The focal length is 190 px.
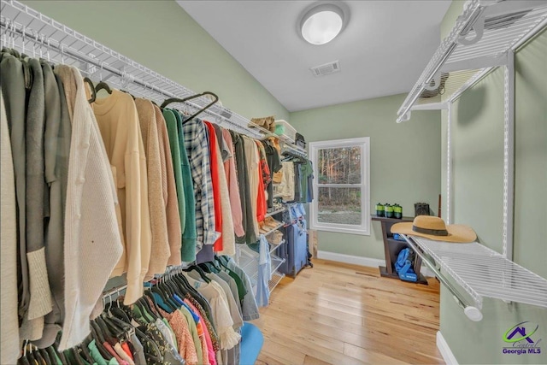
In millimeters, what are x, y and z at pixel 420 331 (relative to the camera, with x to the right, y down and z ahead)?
(1332, 1344, 1755)

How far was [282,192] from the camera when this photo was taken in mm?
2125

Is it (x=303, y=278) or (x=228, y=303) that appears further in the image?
(x=303, y=278)

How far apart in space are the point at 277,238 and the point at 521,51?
226cm

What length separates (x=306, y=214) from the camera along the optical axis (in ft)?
12.1

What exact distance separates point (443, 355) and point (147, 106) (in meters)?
2.52

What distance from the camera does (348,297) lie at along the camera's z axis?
2.26m

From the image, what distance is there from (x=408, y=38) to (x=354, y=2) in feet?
2.46

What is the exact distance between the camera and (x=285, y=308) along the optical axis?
82.4 inches

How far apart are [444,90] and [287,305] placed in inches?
92.6

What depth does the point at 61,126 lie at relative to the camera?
0.50m

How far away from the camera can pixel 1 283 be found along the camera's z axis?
371 millimetres

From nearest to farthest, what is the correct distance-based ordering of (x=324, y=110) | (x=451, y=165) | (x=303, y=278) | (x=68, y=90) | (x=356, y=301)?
(x=68, y=90) → (x=451, y=165) → (x=356, y=301) → (x=303, y=278) → (x=324, y=110)

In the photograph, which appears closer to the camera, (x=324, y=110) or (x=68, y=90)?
(x=68, y=90)

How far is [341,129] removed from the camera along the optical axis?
338 cm

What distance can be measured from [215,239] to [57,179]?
56cm

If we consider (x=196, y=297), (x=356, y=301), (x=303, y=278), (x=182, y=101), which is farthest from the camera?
(x=303, y=278)

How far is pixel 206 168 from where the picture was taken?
89cm

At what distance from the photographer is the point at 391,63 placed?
7.36 feet

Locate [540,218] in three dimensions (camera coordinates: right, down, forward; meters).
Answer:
(1.03, 0.14, 0.75)

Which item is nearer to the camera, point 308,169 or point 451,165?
point 451,165

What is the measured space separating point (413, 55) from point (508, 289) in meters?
2.37

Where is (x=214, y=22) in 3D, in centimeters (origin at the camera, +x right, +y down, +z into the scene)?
(-51, -137, 166)
